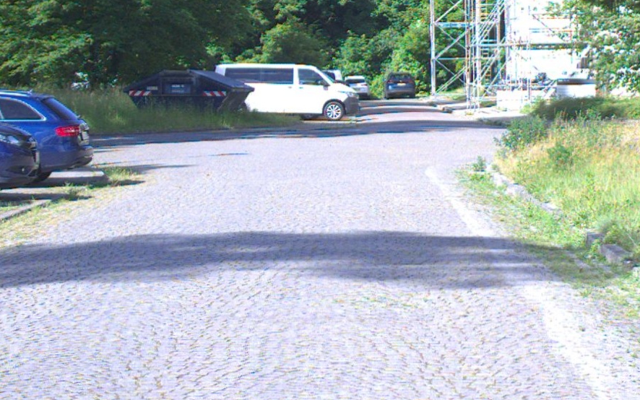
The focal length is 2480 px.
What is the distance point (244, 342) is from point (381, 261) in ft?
20.2

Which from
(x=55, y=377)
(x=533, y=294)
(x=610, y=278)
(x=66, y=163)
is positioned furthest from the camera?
(x=66, y=163)

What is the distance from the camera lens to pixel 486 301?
16767 mm

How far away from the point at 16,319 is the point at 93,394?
404 cm

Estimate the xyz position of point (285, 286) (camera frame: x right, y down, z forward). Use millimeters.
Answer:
(-247, 620, 17957)

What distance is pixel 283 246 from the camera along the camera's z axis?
71.7 ft

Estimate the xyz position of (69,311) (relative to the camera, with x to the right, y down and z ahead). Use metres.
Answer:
(-1.66, 0.74, 16.53)

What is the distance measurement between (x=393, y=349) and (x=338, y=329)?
3.65 feet

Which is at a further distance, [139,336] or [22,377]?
[139,336]

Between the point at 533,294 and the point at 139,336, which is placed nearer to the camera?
the point at 139,336

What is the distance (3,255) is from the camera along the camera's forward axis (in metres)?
22.1

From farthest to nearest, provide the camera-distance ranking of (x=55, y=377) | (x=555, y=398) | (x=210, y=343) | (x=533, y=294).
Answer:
1. (x=533, y=294)
2. (x=210, y=343)
3. (x=55, y=377)
4. (x=555, y=398)

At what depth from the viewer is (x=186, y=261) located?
2031cm

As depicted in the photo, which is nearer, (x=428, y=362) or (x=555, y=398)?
(x=555, y=398)

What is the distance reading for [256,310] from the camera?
16361 millimetres

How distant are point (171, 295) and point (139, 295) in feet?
0.77

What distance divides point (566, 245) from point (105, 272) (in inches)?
220

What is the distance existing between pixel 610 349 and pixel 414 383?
1825mm

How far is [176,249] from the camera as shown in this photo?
72.5 ft

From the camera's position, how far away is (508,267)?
19.9m

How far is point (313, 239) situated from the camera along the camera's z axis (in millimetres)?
22891

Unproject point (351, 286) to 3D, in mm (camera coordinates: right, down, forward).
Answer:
(227, 620, 17973)

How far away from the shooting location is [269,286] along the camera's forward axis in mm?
17970
